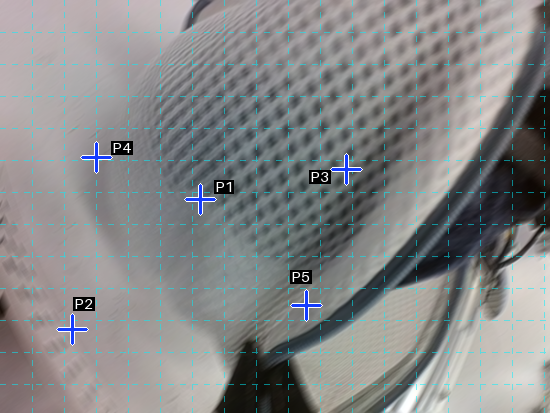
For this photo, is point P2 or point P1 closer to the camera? Point P1.
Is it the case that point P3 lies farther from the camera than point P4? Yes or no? No.
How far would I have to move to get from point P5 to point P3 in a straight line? Roughly 1.4 inches.
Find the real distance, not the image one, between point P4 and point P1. Roughly 5.9 inches.
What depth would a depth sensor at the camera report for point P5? Roughly 2.8 inches.
